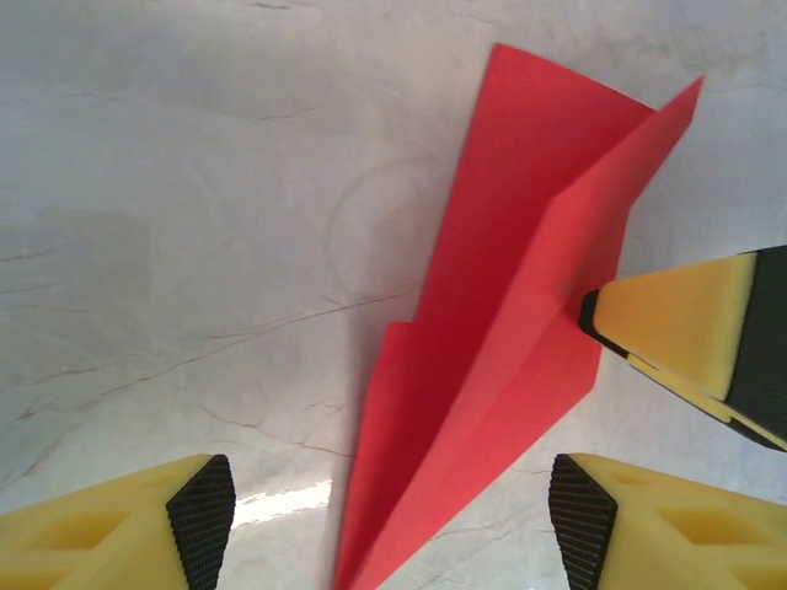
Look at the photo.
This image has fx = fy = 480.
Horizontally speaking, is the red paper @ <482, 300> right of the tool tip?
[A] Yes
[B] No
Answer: A
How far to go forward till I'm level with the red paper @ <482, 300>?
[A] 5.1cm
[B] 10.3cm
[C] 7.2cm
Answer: C
